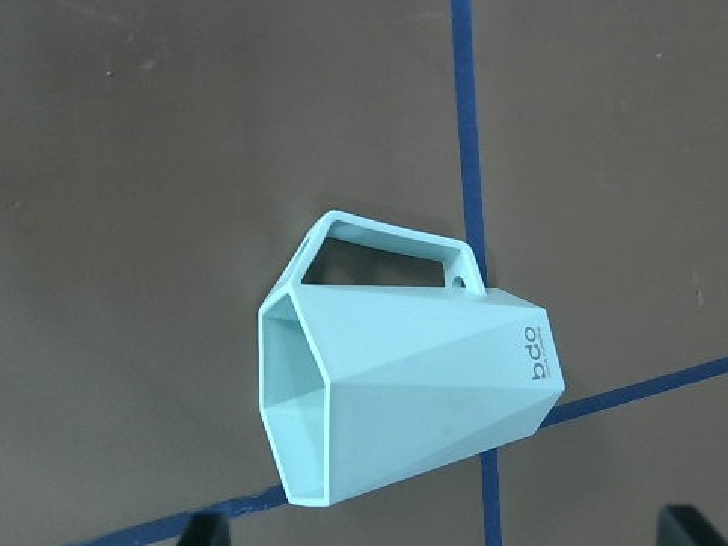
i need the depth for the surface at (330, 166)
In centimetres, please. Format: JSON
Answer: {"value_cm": 29}
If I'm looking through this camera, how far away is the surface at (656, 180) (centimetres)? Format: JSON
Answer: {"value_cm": 36}
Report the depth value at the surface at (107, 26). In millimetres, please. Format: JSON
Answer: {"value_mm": 256}
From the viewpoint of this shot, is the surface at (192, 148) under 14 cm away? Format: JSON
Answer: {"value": false}
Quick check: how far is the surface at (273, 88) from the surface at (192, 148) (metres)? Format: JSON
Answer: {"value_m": 0.04}
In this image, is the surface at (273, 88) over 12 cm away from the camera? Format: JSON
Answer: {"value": true}
